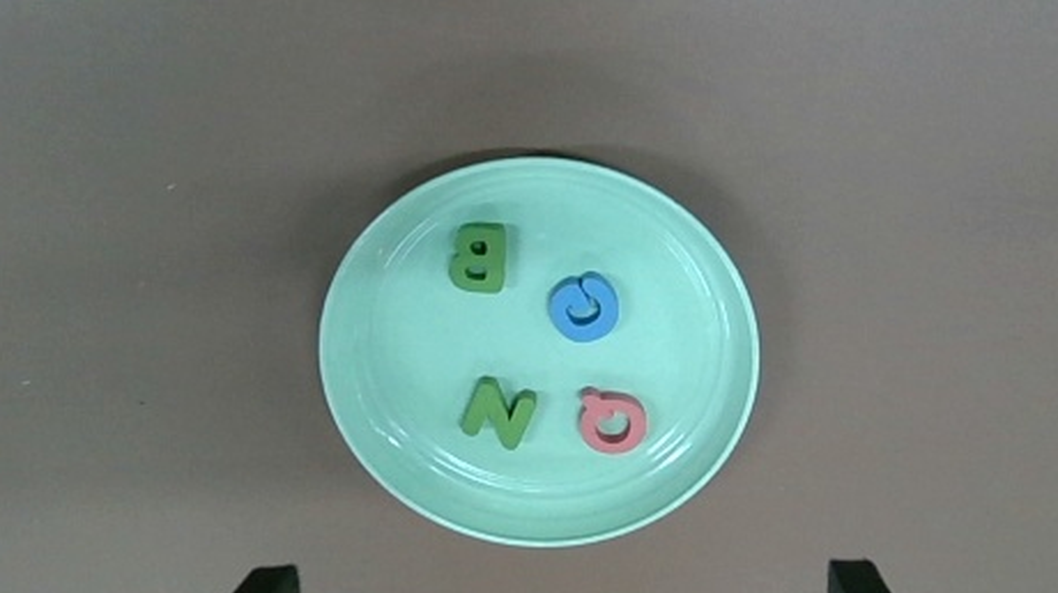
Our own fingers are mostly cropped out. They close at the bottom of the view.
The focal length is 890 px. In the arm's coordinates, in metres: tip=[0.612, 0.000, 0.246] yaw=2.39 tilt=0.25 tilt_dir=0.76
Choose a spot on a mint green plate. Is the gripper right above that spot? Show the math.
Mint green plate: at (389, 389)
Going straight down, the gripper lands at: (600, 193)
Gap right in the picture ≈ -0.102 m
Gap up in the picture ≈ -0.097 m
Picture right, in the arm's axes = (cos(yaw), sin(yaw)) = (cos(2.39), sin(2.39)) = (-0.731, 0.683)
Picture up, in the arm's axes = (-sin(yaw), cos(yaw)) = (-0.683, -0.731)
Move = gap right × picture right + gap up × picture up = -0.102 × (-0.731, 0.683) + (-0.097) × (-0.683, -0.731) = (0.141, 0.001) m
Target = tip + move = (0.612, 0.000) + (0.141, 0.001) = (0.753, 0.001) m
Distance to move = √(0.141² + 0.001²) = 0.141 m
Lined up (within 0.02 m)? 0.141 ≥ 0.02, so no
